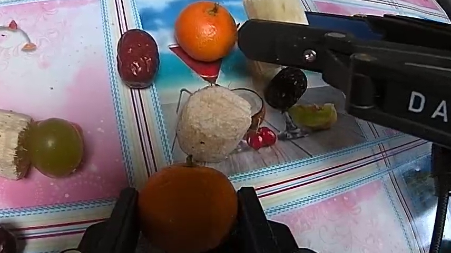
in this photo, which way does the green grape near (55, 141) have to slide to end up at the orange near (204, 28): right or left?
right

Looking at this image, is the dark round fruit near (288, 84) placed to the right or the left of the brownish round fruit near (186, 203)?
right

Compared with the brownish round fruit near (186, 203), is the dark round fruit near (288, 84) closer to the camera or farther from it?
farther

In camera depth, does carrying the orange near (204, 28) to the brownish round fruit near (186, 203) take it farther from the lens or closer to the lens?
closer

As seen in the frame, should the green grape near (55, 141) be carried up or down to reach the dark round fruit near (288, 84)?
up

